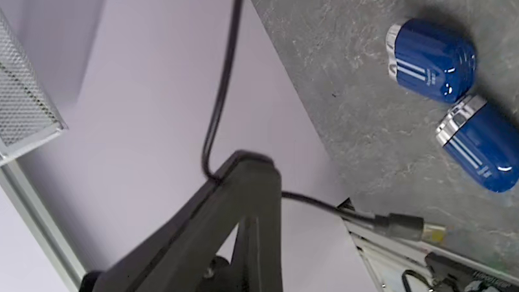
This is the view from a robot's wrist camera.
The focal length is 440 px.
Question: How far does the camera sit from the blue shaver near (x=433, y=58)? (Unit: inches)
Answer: 12.8 inches

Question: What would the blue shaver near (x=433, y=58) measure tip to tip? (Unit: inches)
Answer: 2.8 inches

